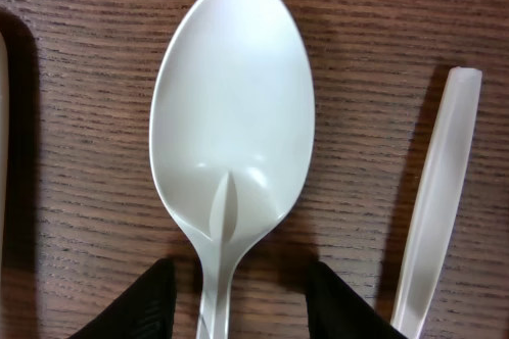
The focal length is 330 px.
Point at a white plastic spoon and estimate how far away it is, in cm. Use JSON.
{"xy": [449, 151], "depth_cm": 8.4}
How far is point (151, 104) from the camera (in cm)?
7.8
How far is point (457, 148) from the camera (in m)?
0.083
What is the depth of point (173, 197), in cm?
8.2
